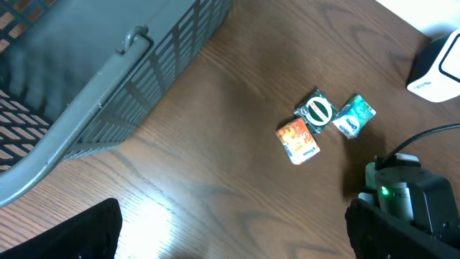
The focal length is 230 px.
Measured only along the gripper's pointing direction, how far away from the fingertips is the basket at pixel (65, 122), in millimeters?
around 81 mm
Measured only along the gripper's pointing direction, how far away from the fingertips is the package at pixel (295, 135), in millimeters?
around 310 mm
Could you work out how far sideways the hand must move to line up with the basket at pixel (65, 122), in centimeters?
left: 12.0 cm
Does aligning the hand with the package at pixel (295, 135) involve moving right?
yep
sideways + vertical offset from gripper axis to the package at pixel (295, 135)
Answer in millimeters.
right: 116 mm, down: 126 mm
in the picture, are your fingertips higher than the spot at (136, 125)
nope
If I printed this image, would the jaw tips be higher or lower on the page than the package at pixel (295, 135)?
lower
